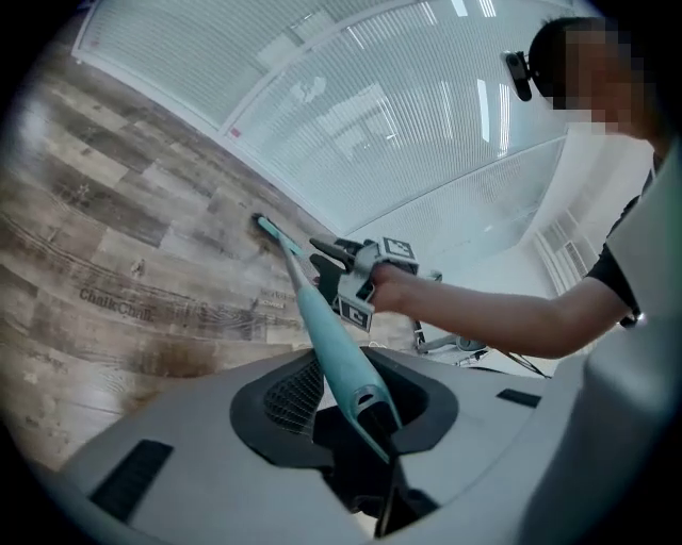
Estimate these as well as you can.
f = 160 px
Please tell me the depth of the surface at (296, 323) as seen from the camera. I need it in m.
Around 0.629m.
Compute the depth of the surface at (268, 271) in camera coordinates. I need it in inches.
Around 23.6in.
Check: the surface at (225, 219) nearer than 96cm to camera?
Yes.
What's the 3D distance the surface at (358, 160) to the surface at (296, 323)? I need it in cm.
Around 88.0cm.
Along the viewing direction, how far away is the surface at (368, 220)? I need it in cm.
Around 120.0cm.
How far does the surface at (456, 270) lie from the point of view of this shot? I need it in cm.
Around 240.8cm.
